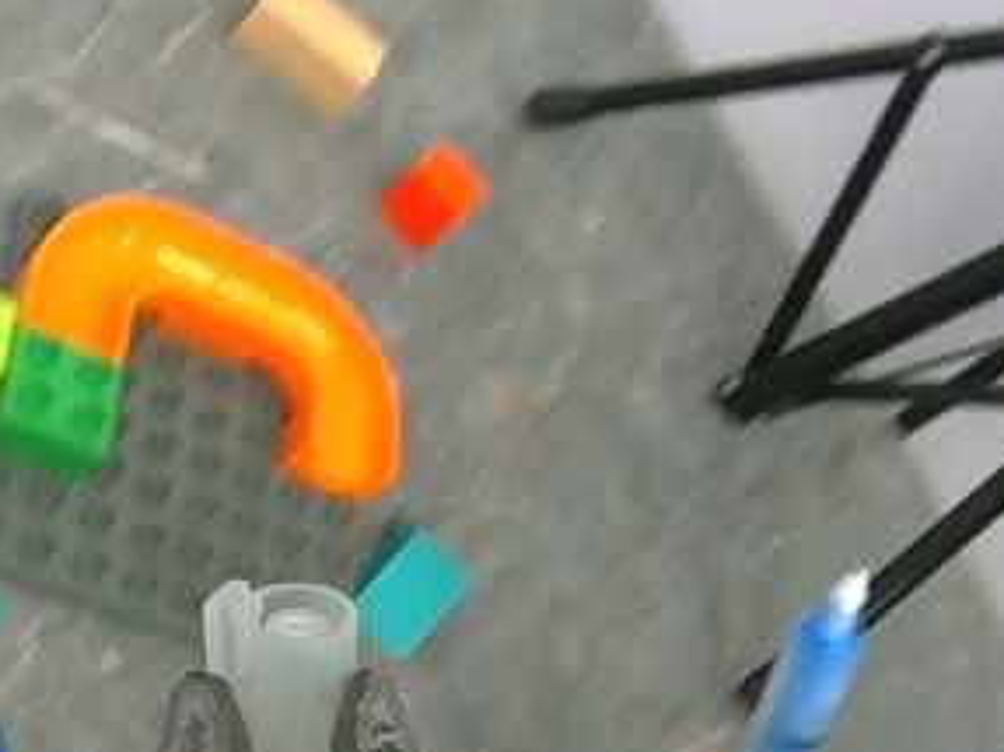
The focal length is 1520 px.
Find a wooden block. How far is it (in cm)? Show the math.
Location: (302, 33)
Opposite edges: (259, 0), (365, 85)
Apparent size = √((365 - 259)² + (85 - 0)²) = 136 px
Physical size ≈ 4.8 cm
Distance = focal length · physical size / apparent size = 1520 · 4.8 / 136 = 53.6 cm
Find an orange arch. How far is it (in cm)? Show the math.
Location: (138, 253)
Opposite edges: (51, 231), (401, 429)
Apparent size = √((401 - 51)² + (429 - 231)²) = 402 px
Physical size ≈ 12.4 cm
Distance = focal length · physical size / apparent size = 1520 · 12.4 / 402 = 46.9 cm
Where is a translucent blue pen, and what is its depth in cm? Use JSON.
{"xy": [806, 690], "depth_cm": 20.4}
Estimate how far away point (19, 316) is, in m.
0.413
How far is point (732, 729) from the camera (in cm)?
56.1
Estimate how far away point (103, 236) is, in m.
0.440
